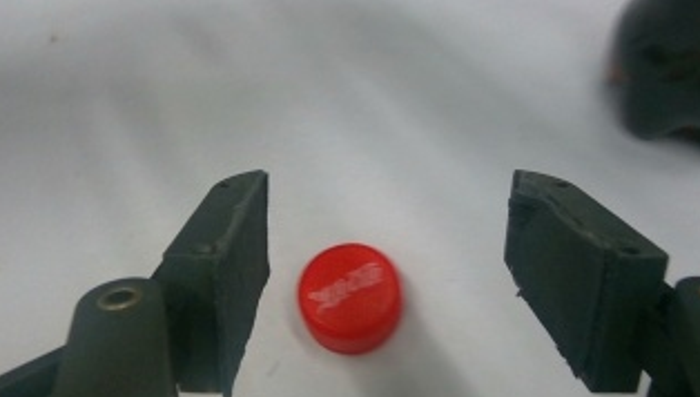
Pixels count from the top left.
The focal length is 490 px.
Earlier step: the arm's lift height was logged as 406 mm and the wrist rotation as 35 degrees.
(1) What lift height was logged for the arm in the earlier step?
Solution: The logged lift height was 406 mm.
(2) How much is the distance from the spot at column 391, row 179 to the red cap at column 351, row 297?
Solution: 4.9cm
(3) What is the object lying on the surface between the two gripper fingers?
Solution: A red bottle cap
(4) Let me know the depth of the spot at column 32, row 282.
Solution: 15.8cm
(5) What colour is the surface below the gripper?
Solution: White or light grey
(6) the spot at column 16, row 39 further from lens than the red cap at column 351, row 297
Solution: Yes
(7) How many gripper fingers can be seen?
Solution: There are two gripper fingers.
